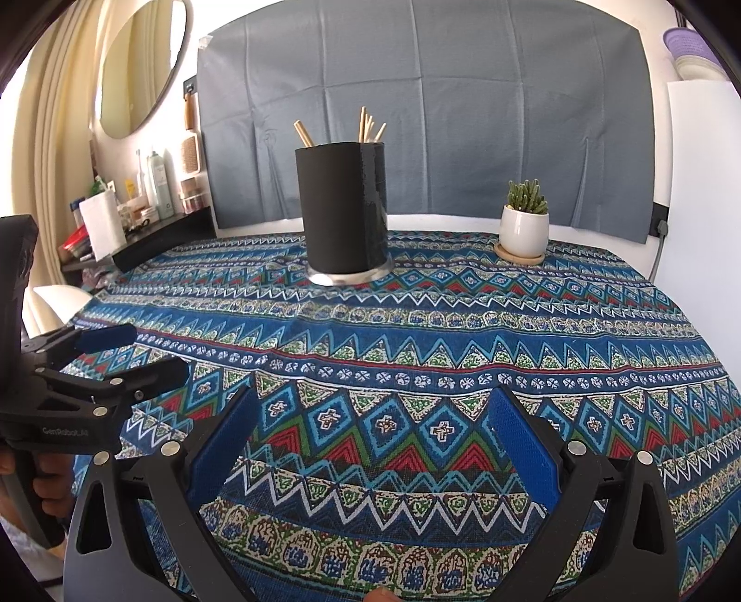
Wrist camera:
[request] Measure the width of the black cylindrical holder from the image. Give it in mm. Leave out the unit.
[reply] 98
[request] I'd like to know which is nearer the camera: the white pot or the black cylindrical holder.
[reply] black cylindrical holder
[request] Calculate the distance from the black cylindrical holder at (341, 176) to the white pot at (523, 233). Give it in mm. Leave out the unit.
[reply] 258
